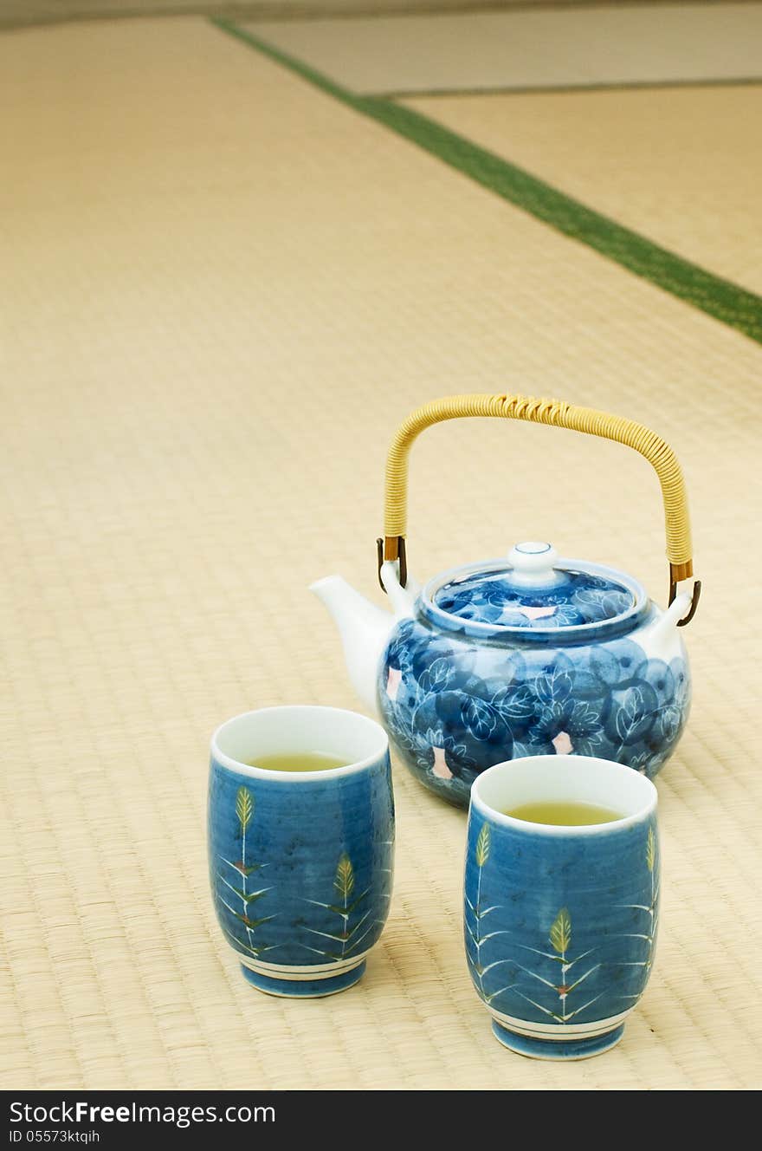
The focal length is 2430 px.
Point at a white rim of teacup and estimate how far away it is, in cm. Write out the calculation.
Pixel: (564, 790)
Edges: (471, 788), (657, 794)
Size in the image = sqrt((657 - 471)**2 + (794 - 788)**2) = 186 px
Real size ~ 6.3 cm
Depth = focal length * real size / size in the image = 2430 * 6.3 / 186 = 82.3 cm
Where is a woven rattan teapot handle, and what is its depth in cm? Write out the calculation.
Pixel: (561, 421)
Edges: (390, 446), (685, 493)
Size in the image = sqrt((685 - 390)**2 + (493 - 446)**2) = 299 px
Real size ~ 11.7 cm
Depth = focal length * real size / size in the image = 2430 * 11.7 / 299 = 95.1 cm
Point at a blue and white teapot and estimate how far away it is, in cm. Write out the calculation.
Pixel: (522, 634)
Edges: (350, 674), (698, 592)
Size in the image = sqrt((698 - 350)**2 + (674 - 592)**2) = 358 px
Real size ~ 14.0 cm
Depth = focal length * real size / size in the image = 2430 * 14.0 / 358 = 95.0 cm
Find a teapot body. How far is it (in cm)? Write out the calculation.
Pixel: (529, 697)
Edges: (377, 704), (690, 690)
Size in the image = sqrt((690 - 377)**2 + (704 - 690)**2) = 313 px
Real size ~ 12.1 cm
Depth = focal length * real size / size in the image = 2430 * 12.1 / 313 = 93.9 cm
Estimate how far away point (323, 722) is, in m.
0.868
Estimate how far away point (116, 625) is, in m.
1.165
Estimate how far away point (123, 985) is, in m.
0.864
